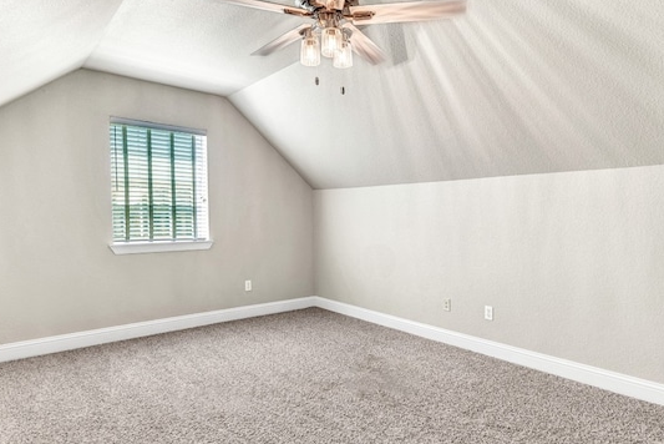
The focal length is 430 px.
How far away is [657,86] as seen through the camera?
2.18 meters

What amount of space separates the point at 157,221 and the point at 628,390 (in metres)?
4.05

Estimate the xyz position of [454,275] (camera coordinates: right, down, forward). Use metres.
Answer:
(1.07, 0.47, 3.75)

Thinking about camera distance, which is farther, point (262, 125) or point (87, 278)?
point (262, 125)

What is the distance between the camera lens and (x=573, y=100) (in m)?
2.49

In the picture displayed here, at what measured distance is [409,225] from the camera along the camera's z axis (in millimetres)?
4151

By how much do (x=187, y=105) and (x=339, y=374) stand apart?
3004 mm

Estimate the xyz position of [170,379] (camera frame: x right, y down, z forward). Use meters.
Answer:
(-1.13, 1.11, 3.02)

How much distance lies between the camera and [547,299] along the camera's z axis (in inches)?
123

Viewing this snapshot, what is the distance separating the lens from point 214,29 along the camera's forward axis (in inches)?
112

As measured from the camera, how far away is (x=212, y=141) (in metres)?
4.55

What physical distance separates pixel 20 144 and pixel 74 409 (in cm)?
220

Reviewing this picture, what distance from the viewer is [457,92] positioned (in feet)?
9.54

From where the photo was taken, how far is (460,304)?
3701 mm

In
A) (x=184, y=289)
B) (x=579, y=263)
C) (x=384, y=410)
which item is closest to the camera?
(x=384, y=410)

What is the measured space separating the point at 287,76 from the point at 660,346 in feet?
10.9

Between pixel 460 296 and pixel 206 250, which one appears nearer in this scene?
pixel 460 296

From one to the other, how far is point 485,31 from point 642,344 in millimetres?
2135

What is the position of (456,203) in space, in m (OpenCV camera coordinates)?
(1.08, -0.16, 3.73)

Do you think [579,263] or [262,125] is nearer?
[579,263]

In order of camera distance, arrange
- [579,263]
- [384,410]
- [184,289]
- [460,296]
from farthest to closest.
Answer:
[184,289] → [460,296] → [579,263] → [384,410]

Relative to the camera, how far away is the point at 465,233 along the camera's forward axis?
12.0ft

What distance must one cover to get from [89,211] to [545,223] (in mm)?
3754
